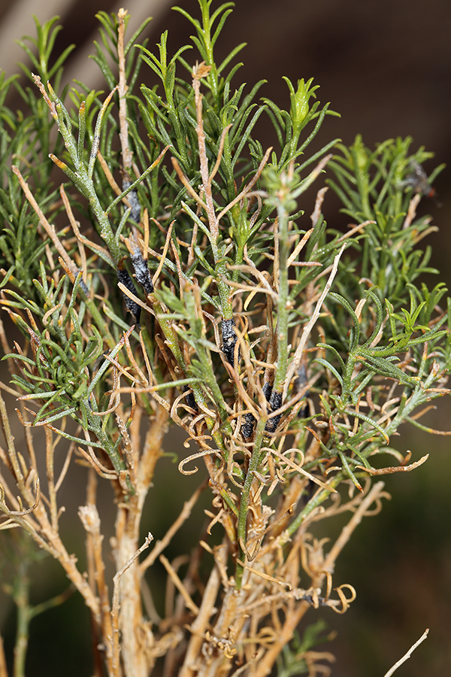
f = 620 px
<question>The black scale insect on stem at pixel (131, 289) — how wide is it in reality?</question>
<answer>Approximately 0.4 centimeters</answer>
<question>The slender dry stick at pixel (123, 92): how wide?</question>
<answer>Approximately 0.2 centimeters</answer>
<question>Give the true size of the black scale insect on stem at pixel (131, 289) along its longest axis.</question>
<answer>Approximately 1.4 centimeters</answer>
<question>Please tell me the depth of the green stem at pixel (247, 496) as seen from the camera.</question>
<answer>Approximately 14.1 centimeters</answer>
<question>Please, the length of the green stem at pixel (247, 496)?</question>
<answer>Approximately 3.9 centimeters</answer>
